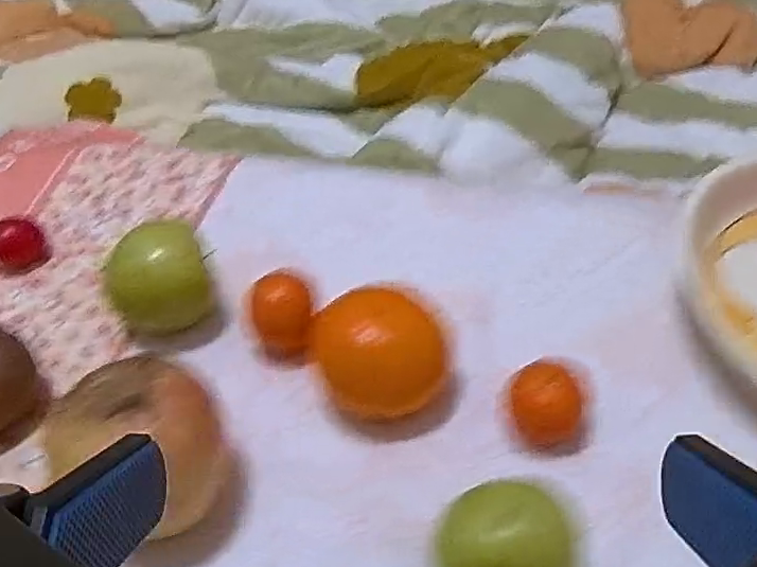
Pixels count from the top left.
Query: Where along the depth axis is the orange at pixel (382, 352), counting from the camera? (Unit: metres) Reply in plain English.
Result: That's 0.316 metres.
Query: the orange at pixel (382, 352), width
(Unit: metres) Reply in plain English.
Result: roughly 0.053 metres
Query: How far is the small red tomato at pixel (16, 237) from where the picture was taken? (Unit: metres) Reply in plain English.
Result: It's about 0.402 metres away.
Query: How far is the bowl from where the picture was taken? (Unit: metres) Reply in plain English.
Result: Around 0.410 metres.
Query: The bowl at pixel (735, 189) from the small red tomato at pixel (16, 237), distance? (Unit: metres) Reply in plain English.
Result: My estimate is 0.397 metres.
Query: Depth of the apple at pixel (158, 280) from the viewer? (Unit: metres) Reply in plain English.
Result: It's roughly 0.350 metres from the lens.
